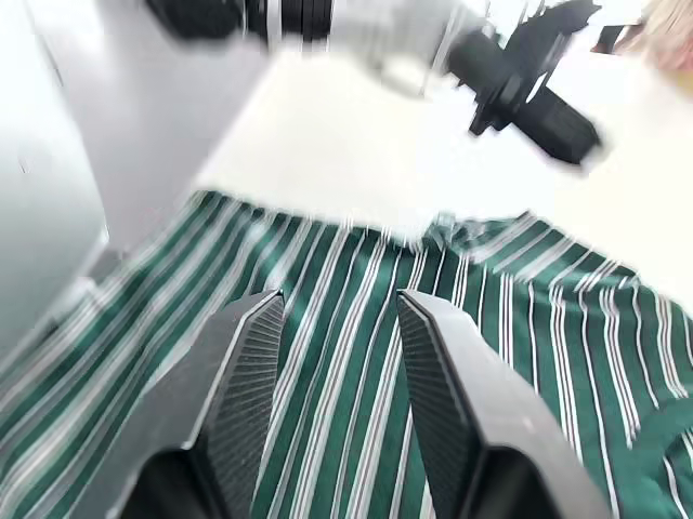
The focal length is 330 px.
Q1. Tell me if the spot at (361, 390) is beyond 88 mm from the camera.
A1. yes

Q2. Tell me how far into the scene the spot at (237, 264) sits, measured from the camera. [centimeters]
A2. 27.6 cm

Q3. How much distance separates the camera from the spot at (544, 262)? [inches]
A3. 11.3 in

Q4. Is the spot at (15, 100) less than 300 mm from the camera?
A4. yes

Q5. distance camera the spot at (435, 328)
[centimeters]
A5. 7.0 cm

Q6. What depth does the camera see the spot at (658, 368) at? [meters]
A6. 0.221 m

